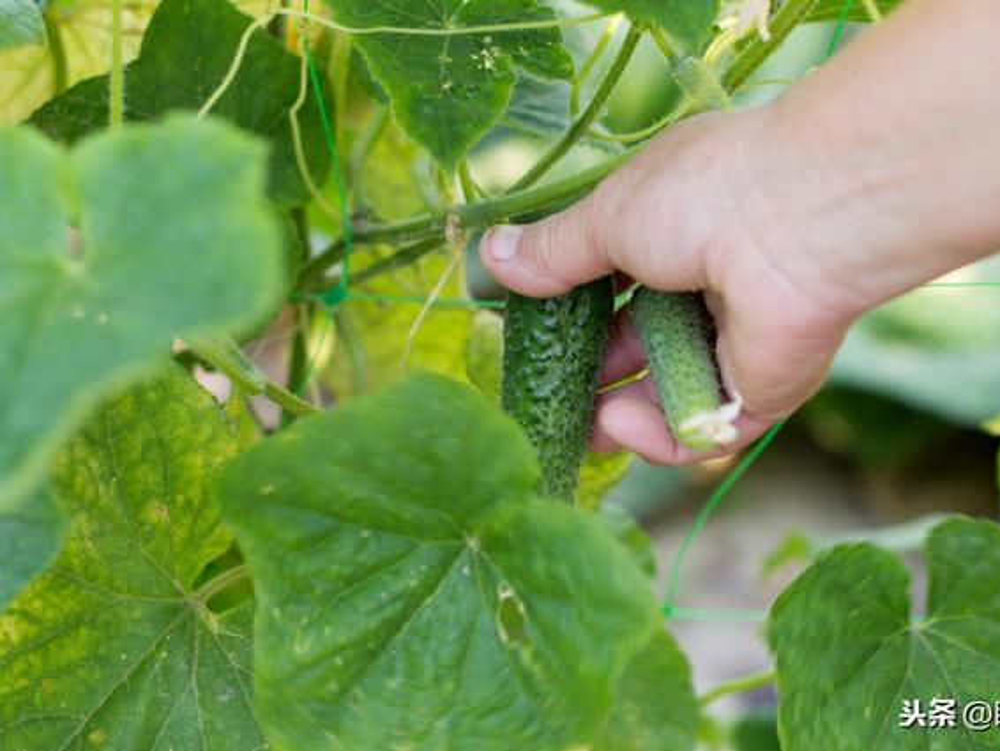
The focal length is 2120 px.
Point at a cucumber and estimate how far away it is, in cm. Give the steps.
Pixel: (557, 377)
Opposite edges: (550, 497), (562, 295)
Size in pixels = √((562 − 550)² + (497 − 295)²) = 202 px
Actual size ≈ 8.0 cm
Depth = focal length × actual size ÷ size in pixels = 2120 × 8.0 ÷ 202 = 84.0 cm
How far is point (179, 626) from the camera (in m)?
0.798
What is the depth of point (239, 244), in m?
0.593
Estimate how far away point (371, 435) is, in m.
0.714
